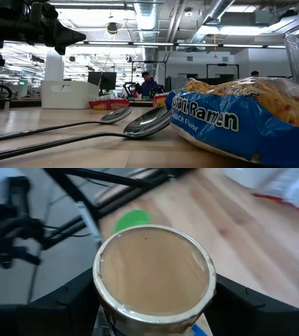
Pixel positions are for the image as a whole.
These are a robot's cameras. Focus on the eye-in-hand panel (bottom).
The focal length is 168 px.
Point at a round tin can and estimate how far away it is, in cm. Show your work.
Location: (153, 271)
Edges: (93, 280), (216, 280)
Span in the image = 216 - 93 = 123 px
Physical span ≈ 5.7 cm
Depth = focal length · physical span / span in the image = 168 · 5.7 / 123 = 7.8 cm
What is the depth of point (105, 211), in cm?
64.5
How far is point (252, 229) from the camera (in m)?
0.37
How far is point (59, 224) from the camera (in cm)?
257.6
